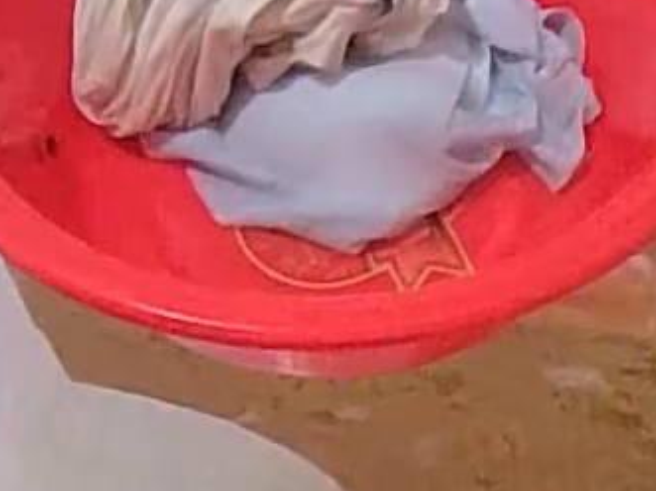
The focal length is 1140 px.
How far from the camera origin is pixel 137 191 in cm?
54.0

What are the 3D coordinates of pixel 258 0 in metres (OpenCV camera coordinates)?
(-0.029, -0.102, 0.476)

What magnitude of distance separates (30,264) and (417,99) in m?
0.197

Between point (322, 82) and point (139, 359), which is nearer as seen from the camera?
point (322, 82)

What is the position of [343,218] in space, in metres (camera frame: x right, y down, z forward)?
(0.007, -0.012, 0.493)

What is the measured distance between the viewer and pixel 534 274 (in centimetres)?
35.0

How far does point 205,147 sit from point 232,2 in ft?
0.241

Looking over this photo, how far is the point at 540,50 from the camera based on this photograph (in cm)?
53.1

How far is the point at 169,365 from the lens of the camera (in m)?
0.654

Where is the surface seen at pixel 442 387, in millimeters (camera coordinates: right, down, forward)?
(62, 76, 611)

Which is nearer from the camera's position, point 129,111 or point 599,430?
point 129,111

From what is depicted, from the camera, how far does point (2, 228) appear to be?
0.379m

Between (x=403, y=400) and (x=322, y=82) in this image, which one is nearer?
(x=322, y=82)

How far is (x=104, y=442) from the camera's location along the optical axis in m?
1.161

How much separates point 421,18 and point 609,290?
143 mm

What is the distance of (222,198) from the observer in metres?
0.524

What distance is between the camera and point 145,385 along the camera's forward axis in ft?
2.249

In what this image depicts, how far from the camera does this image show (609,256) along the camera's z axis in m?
0.357

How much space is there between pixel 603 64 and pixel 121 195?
0.250 m

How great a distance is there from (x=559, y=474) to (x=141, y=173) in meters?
0.312

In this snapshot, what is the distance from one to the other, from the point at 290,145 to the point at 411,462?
0.914 ft
